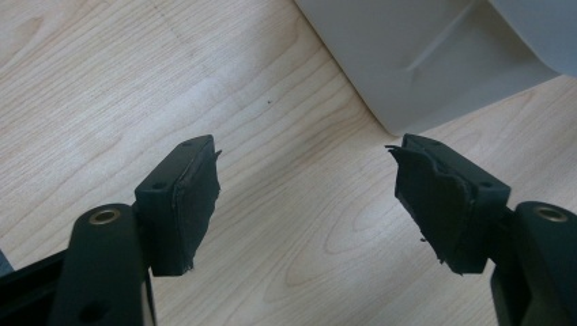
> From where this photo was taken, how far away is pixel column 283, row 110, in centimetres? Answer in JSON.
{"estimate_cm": 18.6}
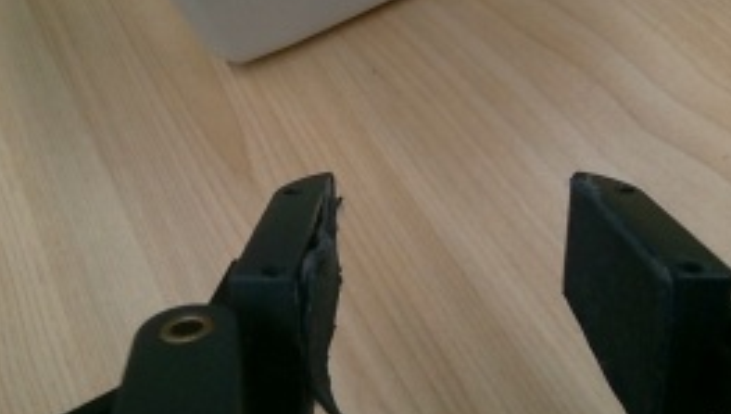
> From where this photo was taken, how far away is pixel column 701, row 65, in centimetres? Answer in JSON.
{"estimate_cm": 17.9}
